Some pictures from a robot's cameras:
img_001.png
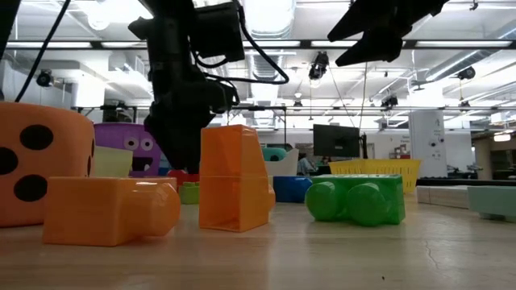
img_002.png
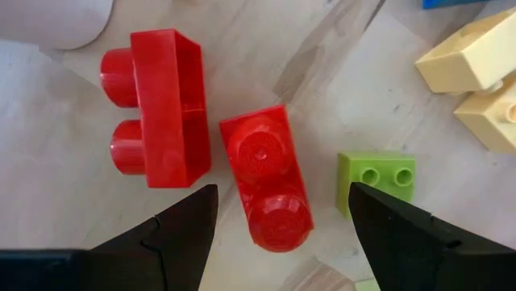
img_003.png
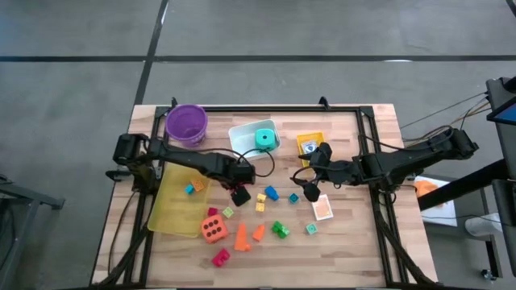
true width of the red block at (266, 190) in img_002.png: 3.0cm
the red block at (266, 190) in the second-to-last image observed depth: 11.4cm
